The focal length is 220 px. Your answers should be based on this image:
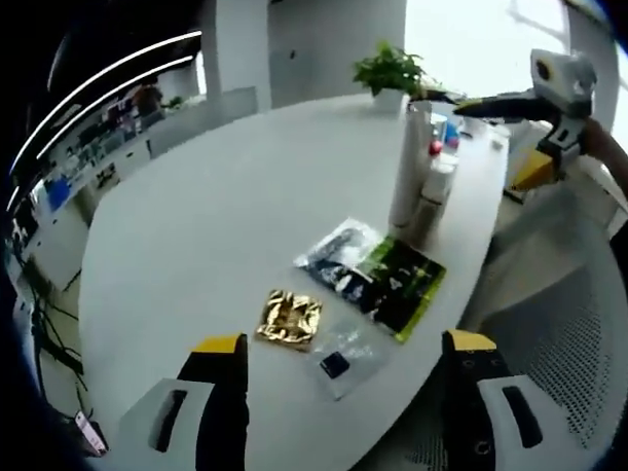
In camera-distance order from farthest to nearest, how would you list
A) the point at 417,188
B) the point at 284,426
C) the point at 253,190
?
the point at 253,190
the point at 417,188
the point at 284,426

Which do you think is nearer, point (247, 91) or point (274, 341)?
point (274, 341)

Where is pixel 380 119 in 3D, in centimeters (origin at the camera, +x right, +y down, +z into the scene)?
(25.9, -47.4, 76.8)

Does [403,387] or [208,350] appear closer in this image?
[208,350]

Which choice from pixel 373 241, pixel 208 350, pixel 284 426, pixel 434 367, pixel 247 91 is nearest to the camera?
pixel 208 350

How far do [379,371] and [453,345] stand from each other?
0.118 m

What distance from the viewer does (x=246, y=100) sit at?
1.586m

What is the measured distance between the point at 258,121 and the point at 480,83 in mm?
2019

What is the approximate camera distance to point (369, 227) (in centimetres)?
30.8

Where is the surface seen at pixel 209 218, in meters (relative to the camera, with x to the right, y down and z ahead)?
(-0.192, -0.032, 0.364)

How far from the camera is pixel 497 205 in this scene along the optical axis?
0.329m

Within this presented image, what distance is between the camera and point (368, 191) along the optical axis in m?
0.377

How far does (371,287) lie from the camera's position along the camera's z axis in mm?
234

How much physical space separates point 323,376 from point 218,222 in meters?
0.292

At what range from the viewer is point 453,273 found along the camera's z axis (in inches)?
9.25

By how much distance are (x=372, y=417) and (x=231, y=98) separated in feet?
6.676

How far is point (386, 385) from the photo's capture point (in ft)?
0.517

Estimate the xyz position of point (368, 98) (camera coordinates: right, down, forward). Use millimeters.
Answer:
(345, -944, 1246)

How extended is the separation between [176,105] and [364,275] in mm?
5221

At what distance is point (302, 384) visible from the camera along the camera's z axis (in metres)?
0.168

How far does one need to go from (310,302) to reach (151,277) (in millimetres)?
264

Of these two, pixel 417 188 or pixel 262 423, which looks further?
pixel 417 188

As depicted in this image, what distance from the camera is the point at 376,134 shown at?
0.620 meters
